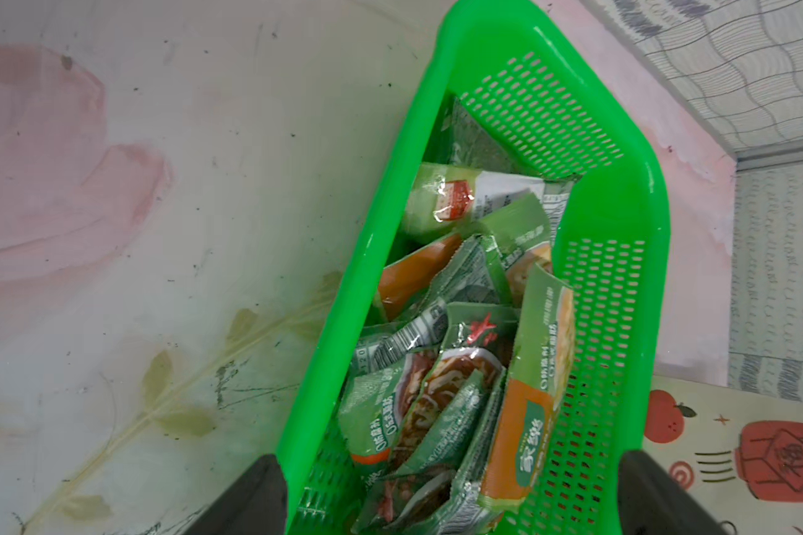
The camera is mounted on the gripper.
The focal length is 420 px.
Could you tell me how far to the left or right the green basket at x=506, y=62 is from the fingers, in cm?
Right: 3.9 cm.
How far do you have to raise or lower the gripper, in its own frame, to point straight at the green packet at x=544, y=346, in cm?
Down: 8.0 cm.
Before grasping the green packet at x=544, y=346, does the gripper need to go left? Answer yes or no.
No.
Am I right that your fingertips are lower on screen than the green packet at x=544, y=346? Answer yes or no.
Yes.
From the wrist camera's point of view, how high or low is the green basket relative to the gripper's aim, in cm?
Up: 6.0 cm.
